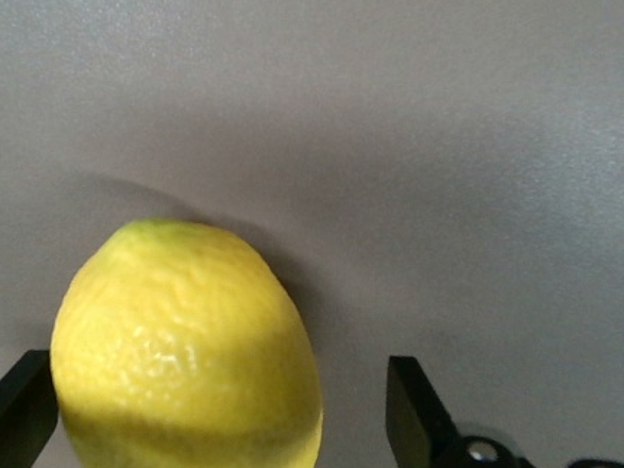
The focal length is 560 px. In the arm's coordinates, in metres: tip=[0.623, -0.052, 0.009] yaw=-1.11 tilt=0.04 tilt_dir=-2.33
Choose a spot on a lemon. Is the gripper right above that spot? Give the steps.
Lemon: pixel (186, 364)
Where the gripper would land: (222, 382)
Gap right in the picture ≈ -0.005 m
Gap up in the picture ≈ 0.025 m
Picture right, in the arm's axes = (cos(yaw), sin(yaw)) = (cos(-1.11), sin(-1.11)) = (0.445, -0.896)
Picture up, in the arm's axes = (-sin(yaw), cos(yaw)) = (0.896, 0.445)
Move = gap right × picture right + gap up × picture up = -0.005 × (0.445, -0.896) + 0.025 × (0.896, 0.445) = (0.020, 0.016) m
Target = tip + move = (0.623, -0.052) + (0.020, 0.016) = (0.643, -0.036) m
Length of the move = √(0.020² + 0.016²) = 0.026 m
Lined up (within 0.02 m)? 0.026 ≥ 0.02, so no
